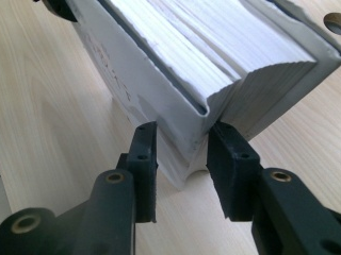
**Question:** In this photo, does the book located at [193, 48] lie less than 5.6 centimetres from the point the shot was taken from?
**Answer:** No

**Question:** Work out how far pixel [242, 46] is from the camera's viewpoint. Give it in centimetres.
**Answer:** Roughly 9 centimetres

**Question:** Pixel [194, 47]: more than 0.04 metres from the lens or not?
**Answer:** Yes

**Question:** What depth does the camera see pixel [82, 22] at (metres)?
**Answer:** Roughly 0.17 metres

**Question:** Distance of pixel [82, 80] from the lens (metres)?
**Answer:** Roughly 0.30 metres

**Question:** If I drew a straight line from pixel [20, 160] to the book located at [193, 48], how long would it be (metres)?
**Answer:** Roughly 0.25 metres

